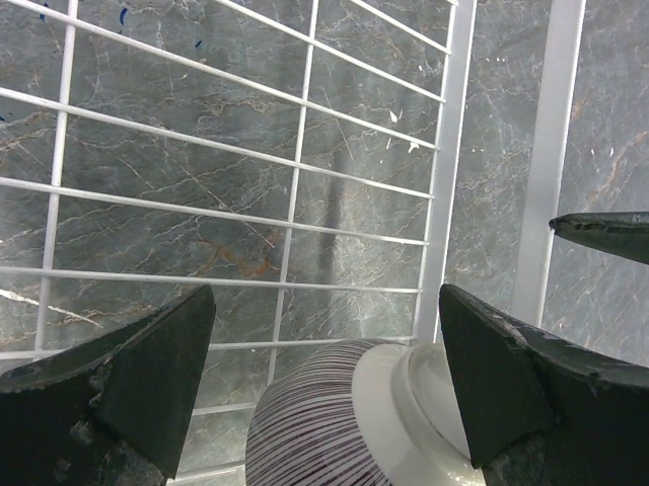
Pixel [46, 158] and pixel [458, 235]: which is further from the camera?
Pixel [458, 235]

Pixel [492, 67] and pixel [129, 451]: which is further from the camera?
Pixel [492, 67]

Pixel [203, 200] and pixel [570, 228]: which is further from the camera?
Pixel [203, 200]

what is distance of pixel [454, 83] to the camera
Measure in cm.
21.6 cm

Roughly how far is pixel [203, 200] from pixel [129, 451] in the actual scene in cm?
12.5 cm

How far do you reckon pixel [458, 235] is from pixel [570, 228] in cm?
16.3 cm

